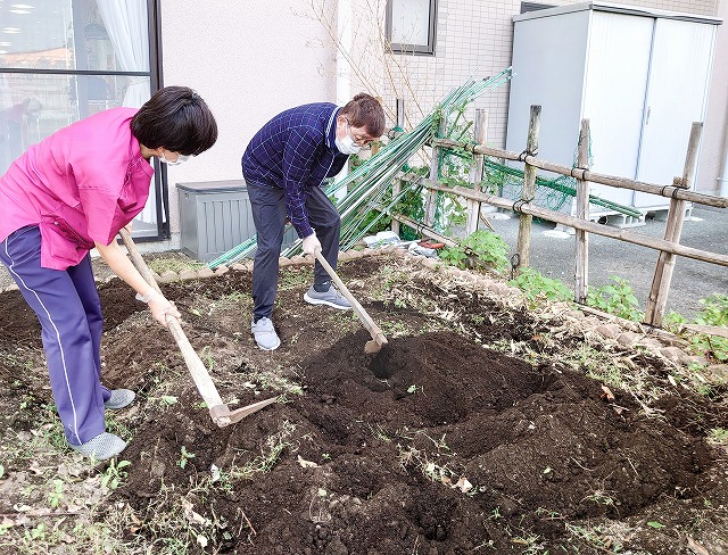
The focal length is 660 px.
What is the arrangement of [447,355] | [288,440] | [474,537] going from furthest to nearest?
[447,355]
[288,440]
[474,537]

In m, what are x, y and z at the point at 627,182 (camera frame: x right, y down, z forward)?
(1.60, -0.58, 4.01)

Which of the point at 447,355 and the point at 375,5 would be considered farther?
the point at 375,5

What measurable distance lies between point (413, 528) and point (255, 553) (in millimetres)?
511

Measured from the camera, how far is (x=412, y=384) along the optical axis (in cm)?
321

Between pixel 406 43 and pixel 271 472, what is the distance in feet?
19.6

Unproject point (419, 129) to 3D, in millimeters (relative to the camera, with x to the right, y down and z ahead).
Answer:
(455, -1223, 5434)

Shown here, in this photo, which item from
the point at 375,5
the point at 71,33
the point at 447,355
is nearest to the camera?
the point at 447,355

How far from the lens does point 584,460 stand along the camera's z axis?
8.53 feet

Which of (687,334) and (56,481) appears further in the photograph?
(687,334)

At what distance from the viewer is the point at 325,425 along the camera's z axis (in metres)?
2.81

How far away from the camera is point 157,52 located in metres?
5.25

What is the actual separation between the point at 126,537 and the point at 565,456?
1641 millimetres

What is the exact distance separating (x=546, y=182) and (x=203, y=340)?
285cm

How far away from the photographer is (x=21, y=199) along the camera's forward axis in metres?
2.31

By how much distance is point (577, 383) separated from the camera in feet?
10.5

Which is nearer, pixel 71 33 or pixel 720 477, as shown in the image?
pixel 720 477

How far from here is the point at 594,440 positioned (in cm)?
273

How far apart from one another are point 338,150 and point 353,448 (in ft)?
5.18

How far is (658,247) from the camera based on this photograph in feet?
12.4

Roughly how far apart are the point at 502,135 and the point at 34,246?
6.94 metres

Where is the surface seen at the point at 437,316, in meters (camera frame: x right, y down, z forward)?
(0.46, 0.25, 4.14)

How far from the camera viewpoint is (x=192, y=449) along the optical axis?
102 inches
